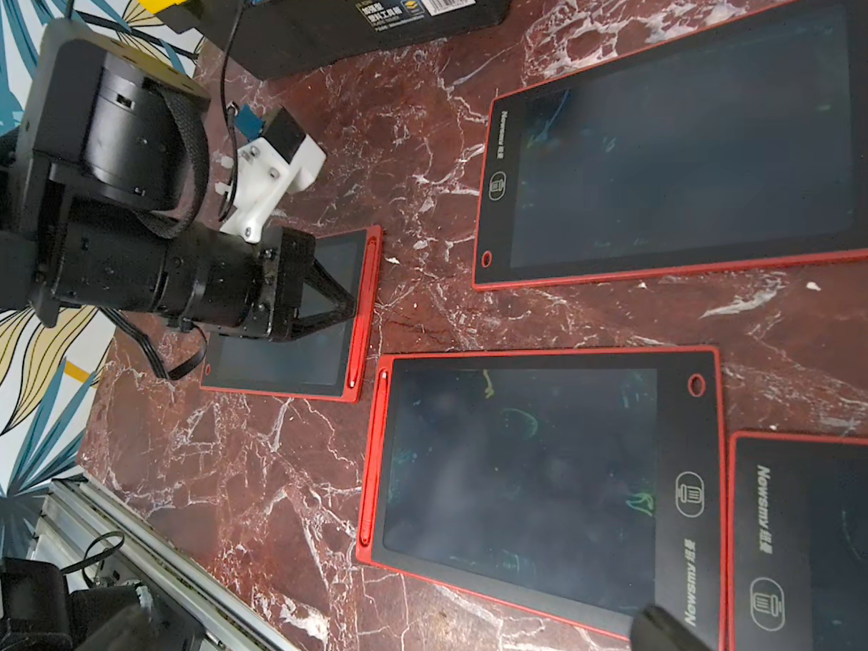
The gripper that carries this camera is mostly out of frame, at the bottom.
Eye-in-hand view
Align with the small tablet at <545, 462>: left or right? Right, I think.
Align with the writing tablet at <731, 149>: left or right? Right, I think.
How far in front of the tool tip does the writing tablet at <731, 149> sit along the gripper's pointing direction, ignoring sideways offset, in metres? 0.226 m more.
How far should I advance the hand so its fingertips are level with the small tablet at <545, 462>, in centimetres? That'd be 17.1 cm.
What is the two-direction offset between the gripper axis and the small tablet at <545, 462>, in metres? Move the gripper 0.092 m right and 0.094 m down.
